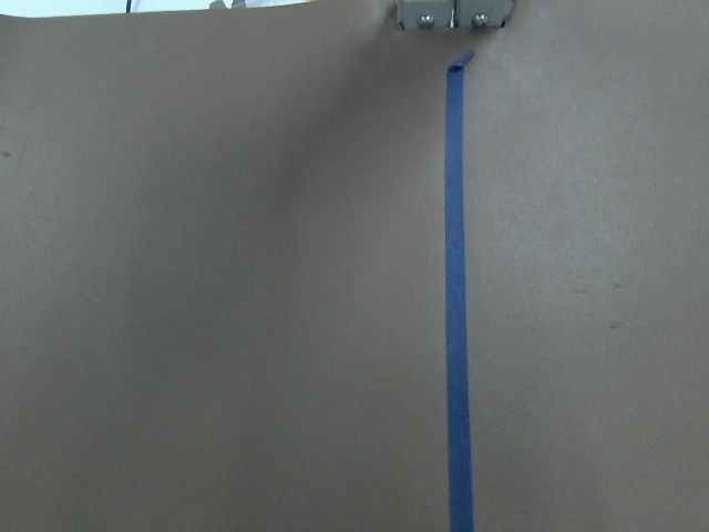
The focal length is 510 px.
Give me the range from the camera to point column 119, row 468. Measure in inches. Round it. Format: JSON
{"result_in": 10}
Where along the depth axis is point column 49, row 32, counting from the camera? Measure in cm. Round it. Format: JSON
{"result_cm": 36}
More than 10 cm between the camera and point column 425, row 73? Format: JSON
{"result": true}
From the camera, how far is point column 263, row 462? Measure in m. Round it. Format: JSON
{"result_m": 0.24}
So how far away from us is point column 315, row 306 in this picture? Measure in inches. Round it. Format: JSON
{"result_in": 10}
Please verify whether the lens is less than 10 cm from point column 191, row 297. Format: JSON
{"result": false}
